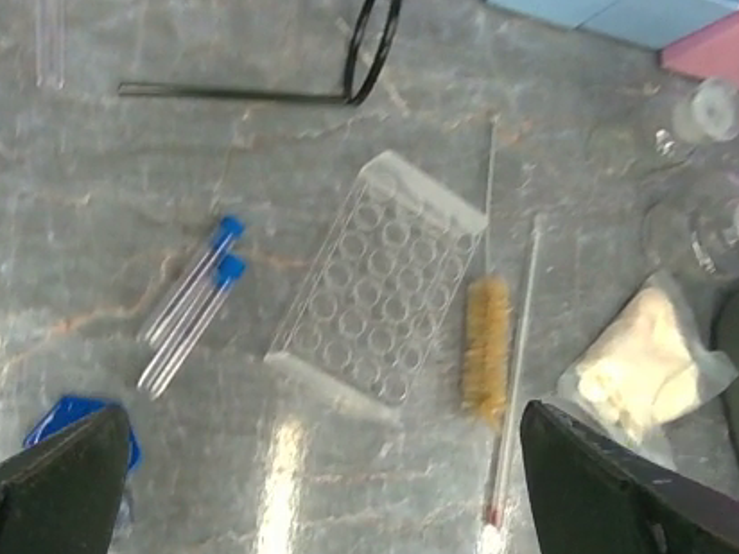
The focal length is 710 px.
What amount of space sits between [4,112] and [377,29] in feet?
0.726

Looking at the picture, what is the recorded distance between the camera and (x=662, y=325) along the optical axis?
484 mm

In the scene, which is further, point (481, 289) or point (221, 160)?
point (481, 289)

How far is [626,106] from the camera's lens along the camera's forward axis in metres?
0.519

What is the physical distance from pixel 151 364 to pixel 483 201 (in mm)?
231

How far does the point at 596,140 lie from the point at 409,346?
0.677 ft

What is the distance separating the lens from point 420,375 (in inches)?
16.72

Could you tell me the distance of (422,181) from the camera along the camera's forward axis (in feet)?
1.320

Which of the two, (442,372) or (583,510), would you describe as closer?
(583,510)

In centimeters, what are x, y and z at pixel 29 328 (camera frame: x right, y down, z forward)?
(-17.0, 2.6, 34.1)

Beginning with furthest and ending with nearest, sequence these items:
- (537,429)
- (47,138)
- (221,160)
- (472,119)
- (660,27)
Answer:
1. (660,27)
2. (472,119)
3. (221,160)
4. (47,138)
5. (537,429)

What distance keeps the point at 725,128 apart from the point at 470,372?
20.7 centimetres

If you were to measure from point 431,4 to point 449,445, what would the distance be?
278 millimetres

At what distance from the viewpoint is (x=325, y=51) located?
1.401ft

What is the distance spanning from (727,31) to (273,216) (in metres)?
0.322

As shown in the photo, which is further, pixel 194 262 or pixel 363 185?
pixel 363 185

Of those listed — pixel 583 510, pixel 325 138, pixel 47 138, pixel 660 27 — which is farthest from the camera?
pixel 660 27

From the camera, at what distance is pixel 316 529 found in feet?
1.269

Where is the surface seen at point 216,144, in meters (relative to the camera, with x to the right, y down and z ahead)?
(-0.085, -0.073, 0.392)

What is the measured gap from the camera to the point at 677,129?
44.3cm

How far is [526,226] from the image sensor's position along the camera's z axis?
0.470 m

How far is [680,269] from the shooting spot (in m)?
0.491

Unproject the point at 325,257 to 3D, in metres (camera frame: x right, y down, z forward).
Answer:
(-0.026, -0.011, 0.408)
